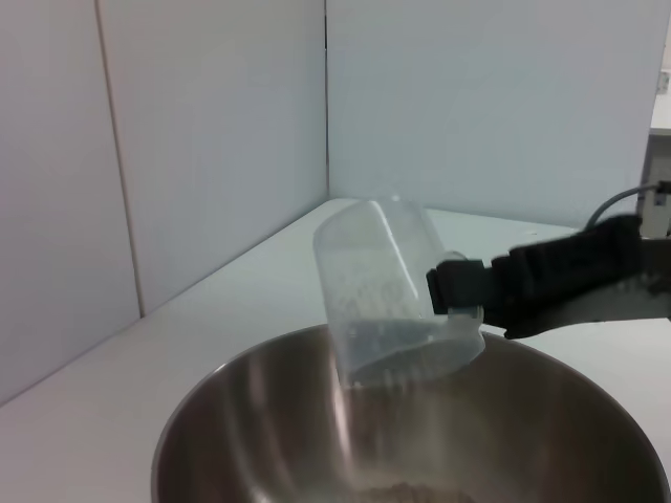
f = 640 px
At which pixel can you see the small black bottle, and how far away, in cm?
This image doesn't seem to have a small black bottle in it.
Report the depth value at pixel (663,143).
It's 155.3 cm away.
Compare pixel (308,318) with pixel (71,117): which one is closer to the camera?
Closer: pixel (71,117)
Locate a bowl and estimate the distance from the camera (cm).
(252,418), 35.6 cm
